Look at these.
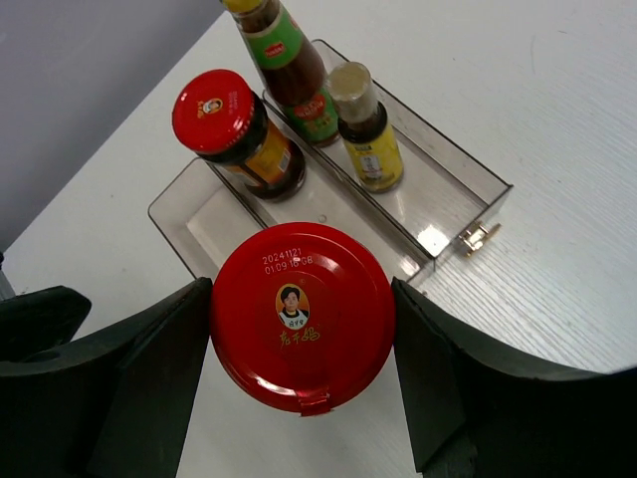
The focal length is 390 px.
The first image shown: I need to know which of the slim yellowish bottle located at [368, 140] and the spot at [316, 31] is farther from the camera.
the spot at [316, 31]
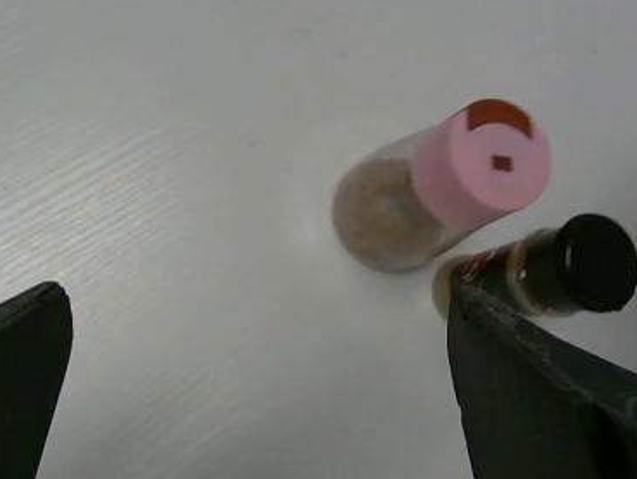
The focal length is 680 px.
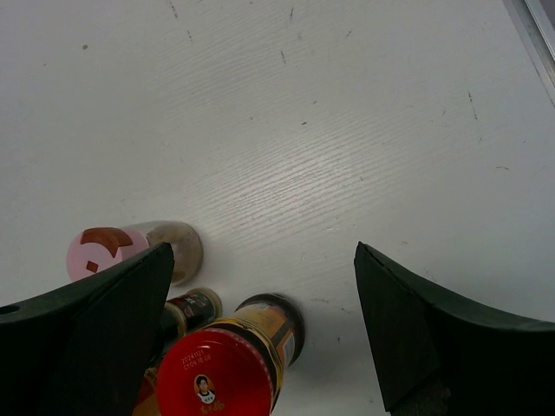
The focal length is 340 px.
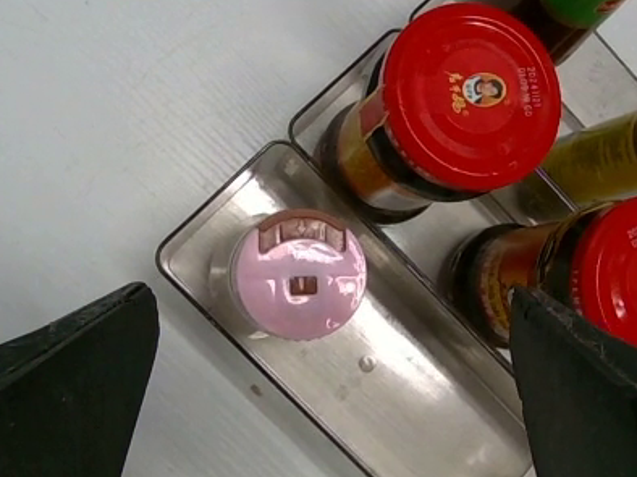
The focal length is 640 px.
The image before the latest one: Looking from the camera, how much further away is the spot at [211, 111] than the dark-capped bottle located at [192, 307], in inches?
approx. 2.3in
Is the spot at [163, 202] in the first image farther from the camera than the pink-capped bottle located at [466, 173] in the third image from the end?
yes
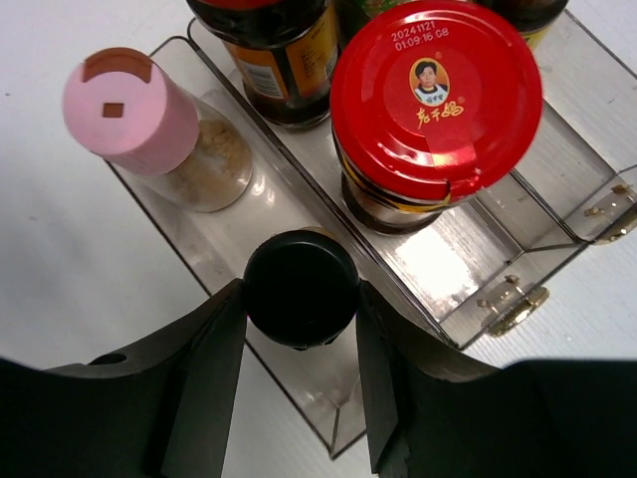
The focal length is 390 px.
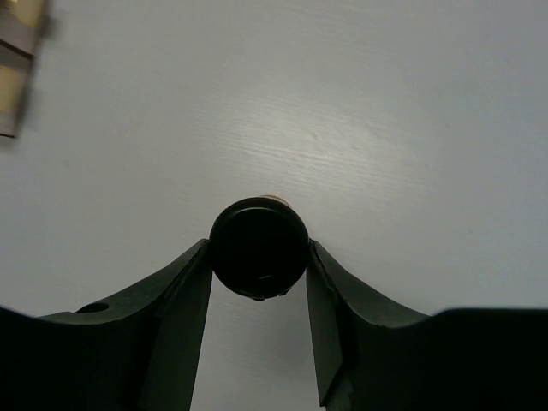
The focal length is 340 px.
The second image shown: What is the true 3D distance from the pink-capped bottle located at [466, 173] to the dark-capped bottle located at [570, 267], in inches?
approx. 2.2in
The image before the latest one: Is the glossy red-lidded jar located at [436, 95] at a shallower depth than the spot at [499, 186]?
yes
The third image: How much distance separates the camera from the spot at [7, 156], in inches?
approx. 15.3in
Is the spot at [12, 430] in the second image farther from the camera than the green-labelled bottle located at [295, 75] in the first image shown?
no
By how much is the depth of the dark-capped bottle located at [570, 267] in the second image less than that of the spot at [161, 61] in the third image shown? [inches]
3.1in
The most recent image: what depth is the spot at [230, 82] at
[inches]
approx. 11.6in
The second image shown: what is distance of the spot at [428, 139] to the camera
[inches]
approx. 11.1in
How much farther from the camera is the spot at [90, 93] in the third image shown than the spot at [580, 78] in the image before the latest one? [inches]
5.9in
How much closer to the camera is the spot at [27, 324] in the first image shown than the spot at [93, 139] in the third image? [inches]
9.3in
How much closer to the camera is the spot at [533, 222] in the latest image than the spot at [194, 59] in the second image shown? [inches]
3.2in
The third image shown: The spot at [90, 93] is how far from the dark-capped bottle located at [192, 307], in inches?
approx. 10.4in
